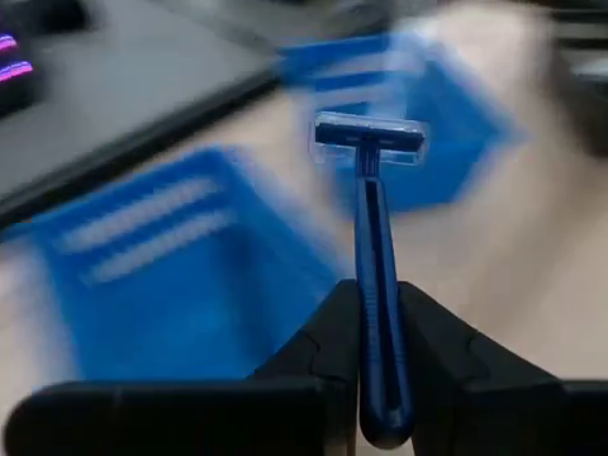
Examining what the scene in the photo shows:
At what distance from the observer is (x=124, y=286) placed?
0.804ft

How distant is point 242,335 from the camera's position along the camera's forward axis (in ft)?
0.72

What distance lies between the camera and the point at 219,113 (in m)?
0.36

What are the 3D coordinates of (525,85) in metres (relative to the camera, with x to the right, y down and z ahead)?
(0.209, -0.135, 0.370)

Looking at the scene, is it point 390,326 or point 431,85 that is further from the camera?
point 431,85

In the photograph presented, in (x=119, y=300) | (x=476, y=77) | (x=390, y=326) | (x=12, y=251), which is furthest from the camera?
(x=476, y=77)

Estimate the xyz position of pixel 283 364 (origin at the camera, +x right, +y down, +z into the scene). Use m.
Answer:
(-0.003, 0.021, 0.065)

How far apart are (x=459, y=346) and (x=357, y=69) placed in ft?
0.99

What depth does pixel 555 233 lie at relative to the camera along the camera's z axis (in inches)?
9.85

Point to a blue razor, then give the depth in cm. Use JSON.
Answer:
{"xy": [370, 228], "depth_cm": 11.0}

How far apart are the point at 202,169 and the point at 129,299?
3.32 inches

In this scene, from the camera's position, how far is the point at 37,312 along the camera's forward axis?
0.799 ft

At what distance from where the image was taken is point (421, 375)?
0.238 ft

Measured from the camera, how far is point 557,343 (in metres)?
0.20

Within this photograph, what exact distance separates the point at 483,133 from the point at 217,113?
0.22 m

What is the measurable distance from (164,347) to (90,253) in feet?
0.22

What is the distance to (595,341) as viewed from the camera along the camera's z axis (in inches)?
7.92

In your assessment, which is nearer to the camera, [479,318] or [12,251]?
[479,318]
